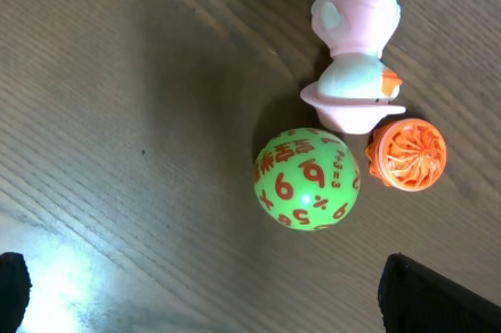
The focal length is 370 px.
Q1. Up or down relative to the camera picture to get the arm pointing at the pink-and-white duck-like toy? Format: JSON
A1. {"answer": "up"}

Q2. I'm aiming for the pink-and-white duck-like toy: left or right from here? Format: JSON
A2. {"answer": "right"}

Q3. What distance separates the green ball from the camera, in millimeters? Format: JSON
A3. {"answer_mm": 211}

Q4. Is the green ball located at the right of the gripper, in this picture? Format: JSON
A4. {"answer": true}

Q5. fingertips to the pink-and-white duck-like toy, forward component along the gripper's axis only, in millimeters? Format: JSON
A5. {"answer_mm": 177}

